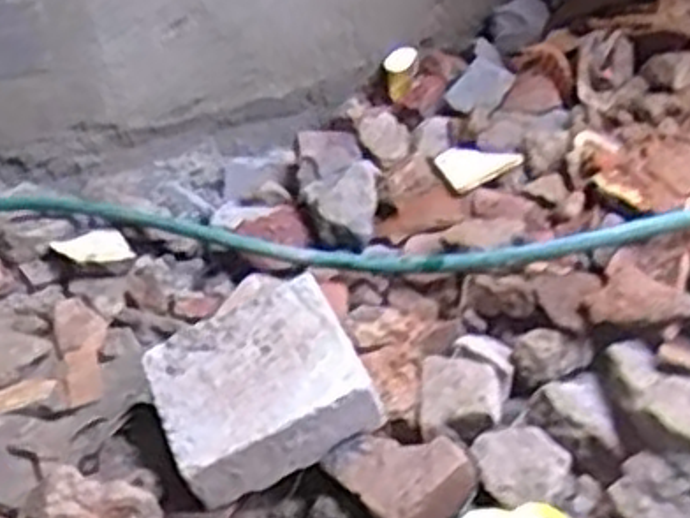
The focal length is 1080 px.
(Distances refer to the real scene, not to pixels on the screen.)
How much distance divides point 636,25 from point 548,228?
1.026ft

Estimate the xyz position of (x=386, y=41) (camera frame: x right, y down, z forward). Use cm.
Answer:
(5.5, -28.5, 141.7)

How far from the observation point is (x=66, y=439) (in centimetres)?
102.3

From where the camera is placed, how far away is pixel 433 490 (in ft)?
3.003

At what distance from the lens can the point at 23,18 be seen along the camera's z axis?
124.7cm

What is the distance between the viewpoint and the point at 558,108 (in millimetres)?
1217

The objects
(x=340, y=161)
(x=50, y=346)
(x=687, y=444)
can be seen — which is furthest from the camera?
(x=340, y=161)

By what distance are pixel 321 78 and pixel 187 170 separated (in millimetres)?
210

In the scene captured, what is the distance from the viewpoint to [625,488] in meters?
0.902

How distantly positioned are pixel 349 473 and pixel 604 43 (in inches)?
22.88

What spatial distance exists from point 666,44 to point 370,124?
0.368m

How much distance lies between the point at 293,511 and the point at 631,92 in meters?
0.590

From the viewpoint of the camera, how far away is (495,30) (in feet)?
4.540

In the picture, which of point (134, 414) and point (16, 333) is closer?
point (134, 414)

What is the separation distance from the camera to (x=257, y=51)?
1379 millimetres

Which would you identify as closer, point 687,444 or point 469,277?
point 687,444

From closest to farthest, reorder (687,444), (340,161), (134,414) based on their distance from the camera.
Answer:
1. (687,444)
2. (134,414)
3. (340,161)

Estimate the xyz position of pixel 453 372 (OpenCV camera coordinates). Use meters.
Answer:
(0.103, 0.108, 1.022)

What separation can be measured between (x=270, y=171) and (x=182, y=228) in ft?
0.610

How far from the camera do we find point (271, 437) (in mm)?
922

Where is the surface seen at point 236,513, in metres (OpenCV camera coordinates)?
(-0.099, 0.233, 0.993)

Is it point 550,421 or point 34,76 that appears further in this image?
point 34,76

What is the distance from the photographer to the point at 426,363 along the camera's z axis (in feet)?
3.411
